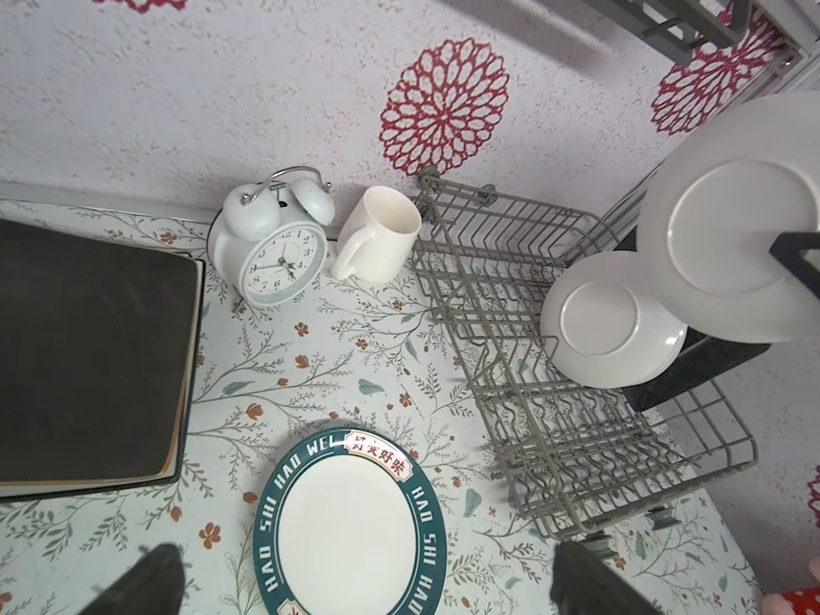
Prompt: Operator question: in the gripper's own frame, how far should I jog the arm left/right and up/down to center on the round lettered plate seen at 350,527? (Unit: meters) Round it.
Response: 0.03m left, 0.21m down

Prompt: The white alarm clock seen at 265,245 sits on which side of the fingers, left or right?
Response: left

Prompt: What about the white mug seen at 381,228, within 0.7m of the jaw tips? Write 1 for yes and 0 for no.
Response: 1

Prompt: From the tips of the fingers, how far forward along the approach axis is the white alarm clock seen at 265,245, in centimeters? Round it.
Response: 28cm

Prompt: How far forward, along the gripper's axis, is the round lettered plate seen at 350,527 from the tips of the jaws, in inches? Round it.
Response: 7in

